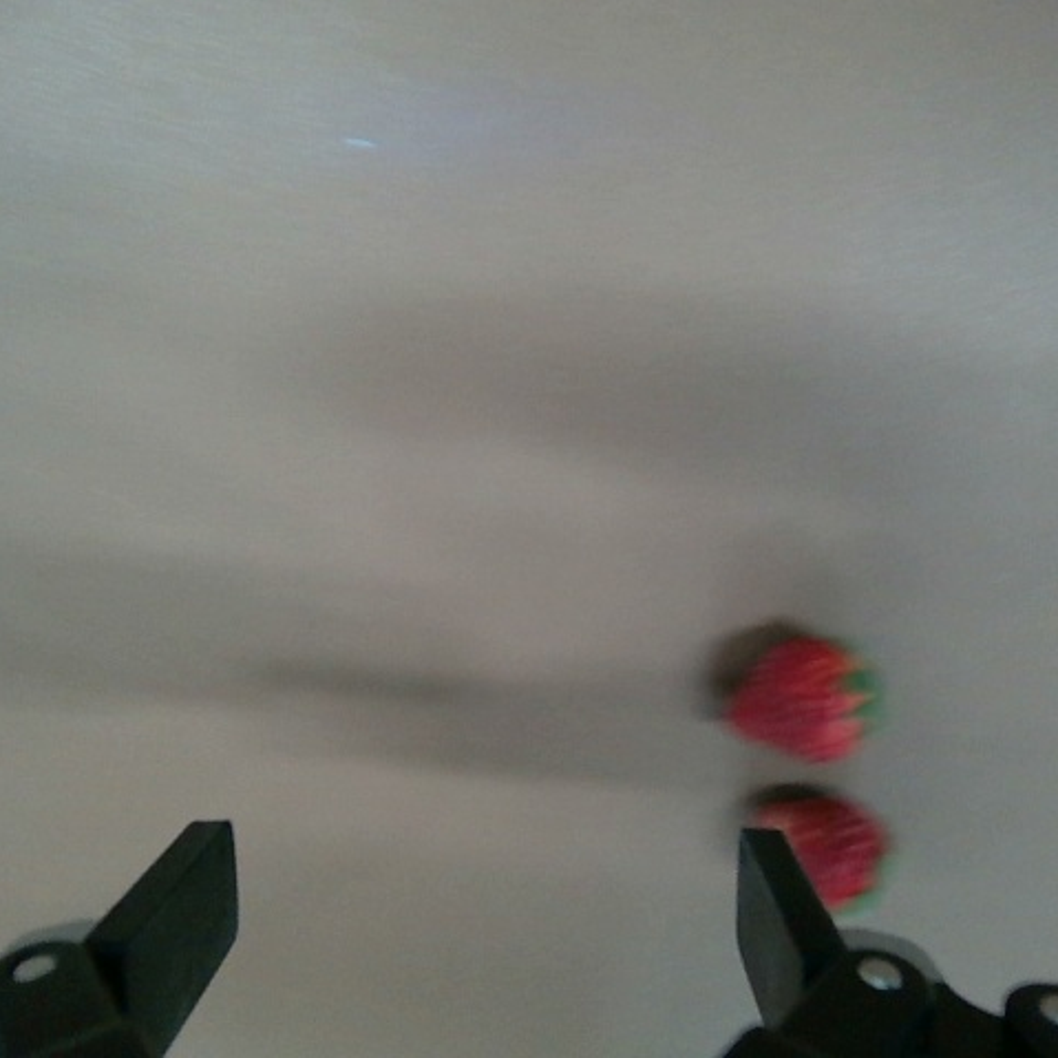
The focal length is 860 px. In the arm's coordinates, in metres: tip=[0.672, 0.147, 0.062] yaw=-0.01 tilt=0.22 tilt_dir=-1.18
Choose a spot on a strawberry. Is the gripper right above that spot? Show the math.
Strawberry: at (807, 699)
Going straight down, the gripper lands at: (486, 684)
Offset right in the picture ≈ 0.077 m
Offset up in the picture ≈ 0.003 m
Picture right, in the arm's axes = (cos(yaw), sin(yaw)) = (cos(-0.01), sin(-0.01)) = (1.000, -0.010)
Picture up, in the arm's axes = (-sin(yaw), cos(yaw)) = (0.010, 1.000)
Move = offset right × picture right + offset up × picture up = 0.077 × (1.000, -0.010) + 0.003 × (0.010, 1.000) = (0.077, 0.002) m
Target = tip + move = (0.672, 0.147) + (0.077, 0.002) = (0.749, 0.149) m
Distance to move = √(0.077² + 0.002²) = 0.077 m
Lined up (within 0.02 m)? 0.077 ≥ 0.02, so no
